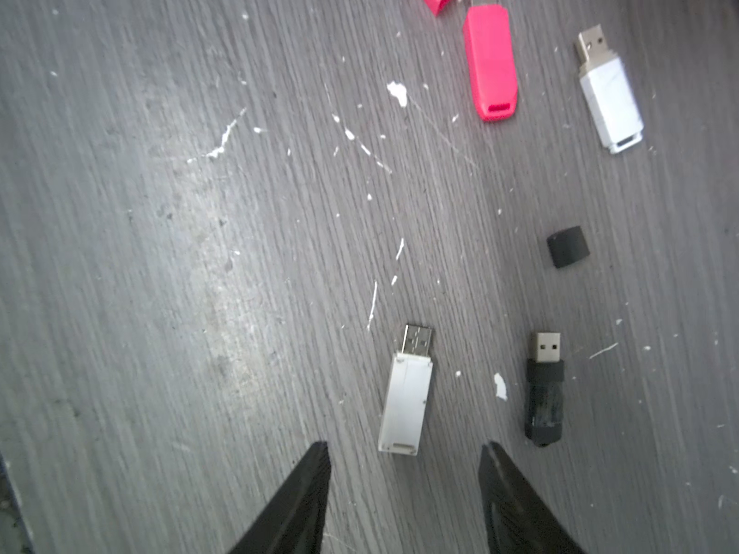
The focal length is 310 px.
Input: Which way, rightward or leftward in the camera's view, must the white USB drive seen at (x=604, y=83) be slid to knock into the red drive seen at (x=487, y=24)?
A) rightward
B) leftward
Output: B)
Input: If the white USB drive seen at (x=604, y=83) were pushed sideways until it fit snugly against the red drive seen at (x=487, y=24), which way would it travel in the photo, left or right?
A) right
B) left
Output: B)
